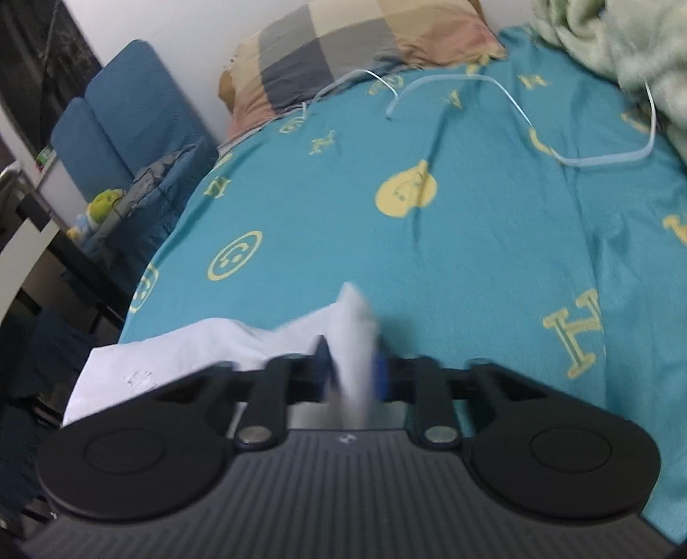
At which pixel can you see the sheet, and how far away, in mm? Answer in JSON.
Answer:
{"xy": [430, 258], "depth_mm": 225}

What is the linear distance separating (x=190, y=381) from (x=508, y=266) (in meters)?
0.194

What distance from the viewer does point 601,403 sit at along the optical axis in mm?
109

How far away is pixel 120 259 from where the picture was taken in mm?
854

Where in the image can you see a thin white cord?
[573,162]

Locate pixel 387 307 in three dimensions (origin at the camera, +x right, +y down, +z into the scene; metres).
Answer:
(0.026, 0.027, 0.211)

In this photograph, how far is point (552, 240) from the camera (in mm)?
192

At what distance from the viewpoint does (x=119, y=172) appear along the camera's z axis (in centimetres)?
100.5

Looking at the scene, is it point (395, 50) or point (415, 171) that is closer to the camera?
point (415, 171)

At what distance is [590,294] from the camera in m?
0.150

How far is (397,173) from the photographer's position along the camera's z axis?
1.030ft

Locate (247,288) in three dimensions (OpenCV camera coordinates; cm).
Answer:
(-9.6, 2.0, 29.0)

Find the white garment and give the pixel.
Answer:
(352, 327)

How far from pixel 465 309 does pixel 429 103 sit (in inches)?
13.72

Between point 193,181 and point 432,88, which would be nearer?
point 432,88

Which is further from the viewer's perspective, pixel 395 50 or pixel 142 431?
pixel 395 50

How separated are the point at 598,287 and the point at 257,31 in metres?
1.114

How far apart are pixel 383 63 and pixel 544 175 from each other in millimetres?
515

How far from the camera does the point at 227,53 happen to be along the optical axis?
2.800ft

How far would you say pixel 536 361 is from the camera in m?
0.145
